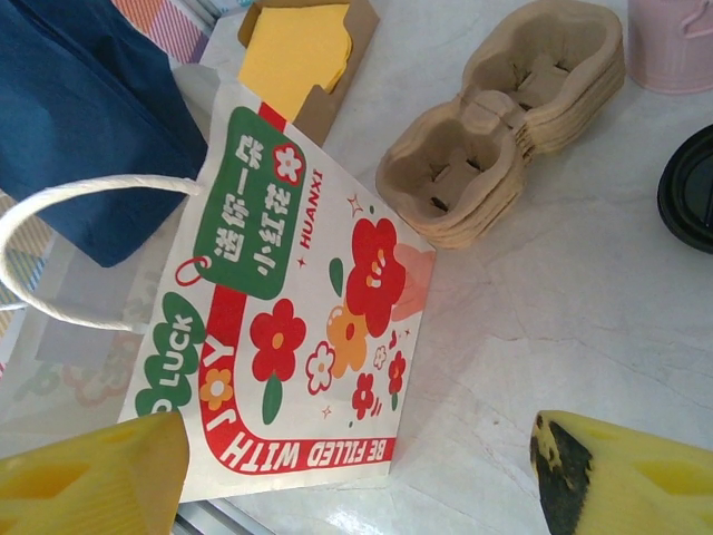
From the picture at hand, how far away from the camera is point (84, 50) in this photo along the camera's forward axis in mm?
191

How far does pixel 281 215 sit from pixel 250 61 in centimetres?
50.9

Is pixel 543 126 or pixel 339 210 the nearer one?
pixel 339 210

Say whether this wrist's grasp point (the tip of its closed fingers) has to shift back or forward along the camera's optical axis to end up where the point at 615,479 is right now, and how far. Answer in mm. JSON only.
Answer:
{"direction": "back", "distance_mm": 28}

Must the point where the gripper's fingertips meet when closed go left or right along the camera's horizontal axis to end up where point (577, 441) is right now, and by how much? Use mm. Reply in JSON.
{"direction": "right", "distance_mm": 37}

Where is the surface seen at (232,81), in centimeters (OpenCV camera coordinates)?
(-6.1, -9.5, 22.1)

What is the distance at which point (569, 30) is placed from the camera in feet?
1.132

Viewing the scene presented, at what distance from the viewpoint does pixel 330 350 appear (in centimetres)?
28.4

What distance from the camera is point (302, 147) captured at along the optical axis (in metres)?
0.262

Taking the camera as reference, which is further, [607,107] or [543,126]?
[607,107]

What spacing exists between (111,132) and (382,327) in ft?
0.740

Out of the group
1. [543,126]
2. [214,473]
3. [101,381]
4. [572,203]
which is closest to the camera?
[214,473]

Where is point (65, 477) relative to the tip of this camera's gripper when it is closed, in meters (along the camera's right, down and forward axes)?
(-0.048, -0.001, -0.022)

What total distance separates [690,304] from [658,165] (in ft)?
0.382

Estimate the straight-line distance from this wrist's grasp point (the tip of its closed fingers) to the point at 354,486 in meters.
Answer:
0.337

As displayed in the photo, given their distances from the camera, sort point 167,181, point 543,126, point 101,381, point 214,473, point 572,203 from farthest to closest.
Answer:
point 572,203
point 543,126
point 101,381
point 214,473
point 167,181

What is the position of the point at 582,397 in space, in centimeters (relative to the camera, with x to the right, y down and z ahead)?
(17.2, 9.5, 32.3)

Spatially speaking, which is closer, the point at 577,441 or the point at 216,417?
the point at 577,441

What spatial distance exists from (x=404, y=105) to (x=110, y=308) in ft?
1.262

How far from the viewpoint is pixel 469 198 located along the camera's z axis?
333mm

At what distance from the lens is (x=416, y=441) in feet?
1.233

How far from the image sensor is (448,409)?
371mm

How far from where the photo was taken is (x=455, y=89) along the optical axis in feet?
1.575

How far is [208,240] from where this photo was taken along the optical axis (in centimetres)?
20.7

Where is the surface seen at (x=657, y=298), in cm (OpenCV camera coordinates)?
(22.6, 2.1, 32.0)

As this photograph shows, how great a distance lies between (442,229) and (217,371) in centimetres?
20.6

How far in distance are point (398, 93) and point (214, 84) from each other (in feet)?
1.148
